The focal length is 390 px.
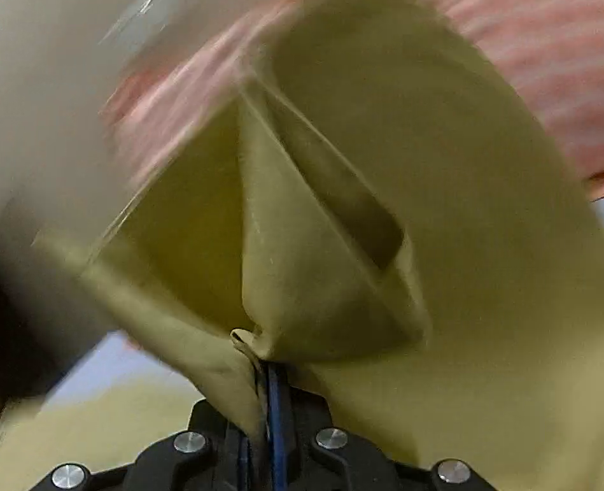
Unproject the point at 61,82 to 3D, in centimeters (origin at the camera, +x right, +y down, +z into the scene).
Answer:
(-50.7, -36.4, 68.2)

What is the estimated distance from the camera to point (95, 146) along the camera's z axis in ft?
2.43

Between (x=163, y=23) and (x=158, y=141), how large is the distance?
22.7 centimetres

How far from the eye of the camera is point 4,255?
97.2 cm

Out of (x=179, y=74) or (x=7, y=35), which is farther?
(x=7, y=35)

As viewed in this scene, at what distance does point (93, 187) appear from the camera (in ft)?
2.59

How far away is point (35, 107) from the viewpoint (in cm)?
72.2

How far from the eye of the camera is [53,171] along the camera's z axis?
79.5 cm

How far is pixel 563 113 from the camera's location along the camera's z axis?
12.15 inches

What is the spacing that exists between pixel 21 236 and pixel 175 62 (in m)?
0.72

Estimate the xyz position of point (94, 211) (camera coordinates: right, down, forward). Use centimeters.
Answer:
(-47.7, -8.4, 82.0)

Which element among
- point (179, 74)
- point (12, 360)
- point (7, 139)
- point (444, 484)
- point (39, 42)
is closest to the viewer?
point (444, 484)

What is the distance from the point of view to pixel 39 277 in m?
0.97

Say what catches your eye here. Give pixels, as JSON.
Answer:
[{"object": "pants", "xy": [323, 246]}]

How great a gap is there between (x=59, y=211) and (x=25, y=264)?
29.1cm

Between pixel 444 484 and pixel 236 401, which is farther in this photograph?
pixel 236 401

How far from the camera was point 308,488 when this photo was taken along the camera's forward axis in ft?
0.21

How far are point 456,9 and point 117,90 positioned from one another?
614 millimetres
